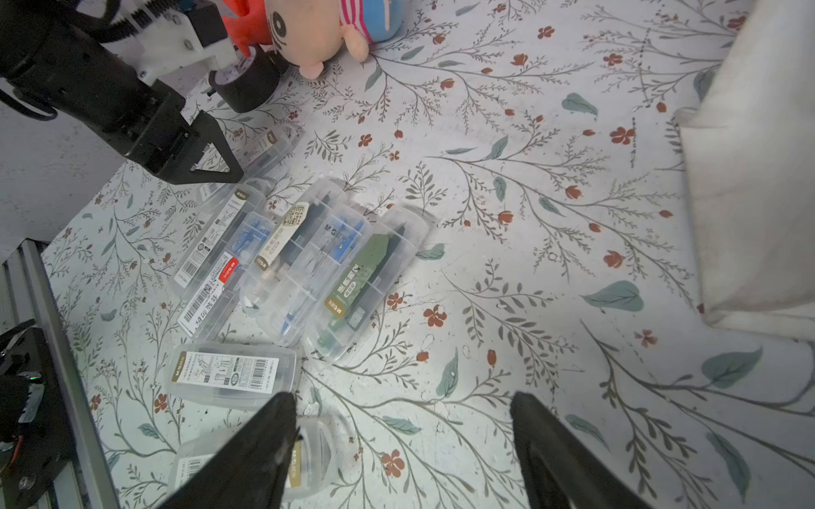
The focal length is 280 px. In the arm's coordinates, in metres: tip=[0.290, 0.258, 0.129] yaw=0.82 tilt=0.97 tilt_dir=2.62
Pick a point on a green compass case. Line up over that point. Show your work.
Green compass case: at (365, 273)
Going straight down, the gripper lands at: (459, 407)
Gap right in the picture: about -0.067 m
Gap up in the picture: about 0.091 m
Picture right, in the arm's axes = (cos(yaw), sin(yaw)) = (cos(0.82), sin(0.82)) = (0.682, 0.731)
Picture up, in the arm's axes = (-sin(yaw), cos(yaw)) = (-0.731, 0.682)
Move = gap right * picture right + gap up * picture up = -0.067 * (0.682, 0.731) + 0.091 * (-0.731, 0.682) = (-0.112, 0.013) m
Target = tip + move = (0.290, 0.258) + (-0.112, 0.013) = (0.178, 0.271) m
Distance to move = sqrt((-0.112)^2 + 0.013^2) = 0.113 m
Lined up before the move (within 0.02 m)? 0.113 >= 0.02, so no
